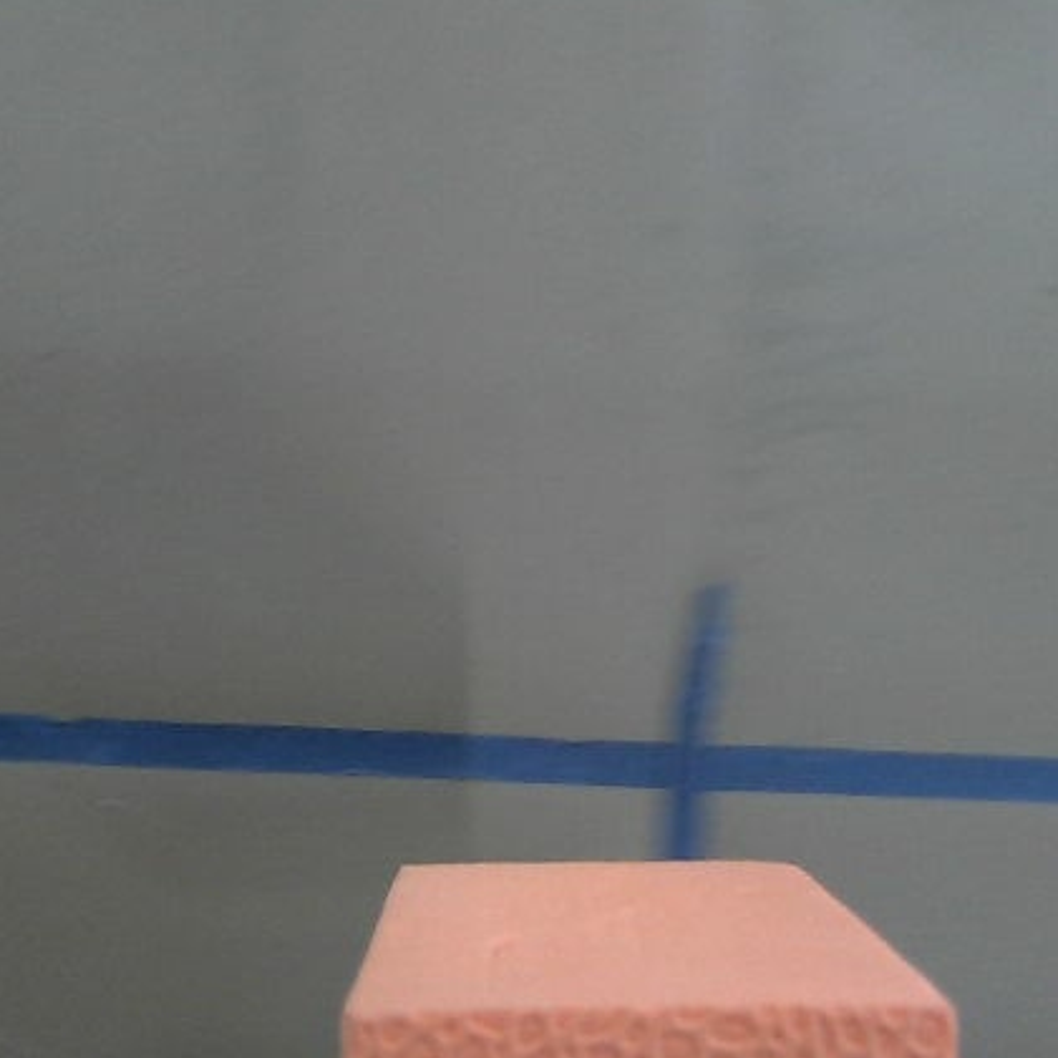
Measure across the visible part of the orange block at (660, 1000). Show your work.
Real span ≈ 6.0 cm
Endpoints: (348, 1000), (943, 1000)
Span in the image = 943 - 348 = 595 px
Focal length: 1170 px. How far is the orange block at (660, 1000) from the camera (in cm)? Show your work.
Distance from the camera = focal length × real span / span in the image = 1170 × 6.0 / 595 = 11.8 cm
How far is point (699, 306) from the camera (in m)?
0.259
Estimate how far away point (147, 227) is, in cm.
25.2
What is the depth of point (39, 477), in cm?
24.8
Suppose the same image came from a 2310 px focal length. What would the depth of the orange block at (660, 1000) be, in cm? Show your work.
Distance from the camera = focal length × real span / span in the image = 2310 × 6.0 / 595 = 23.3 cm
